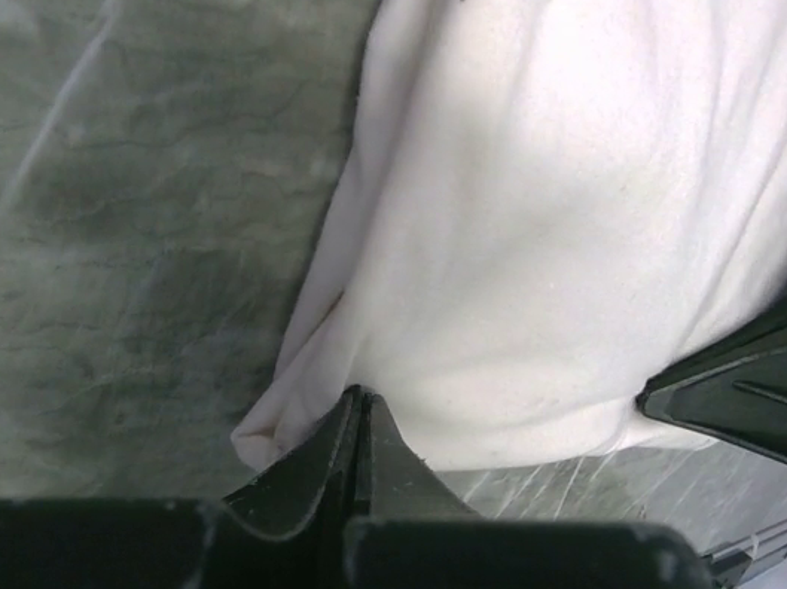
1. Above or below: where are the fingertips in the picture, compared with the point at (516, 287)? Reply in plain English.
In the picture, the fingertips are below the point at (516, 287).
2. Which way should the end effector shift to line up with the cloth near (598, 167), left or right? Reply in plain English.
To bring the tool in line with the cloth near (598, 167), nudge it right.
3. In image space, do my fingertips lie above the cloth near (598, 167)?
No.
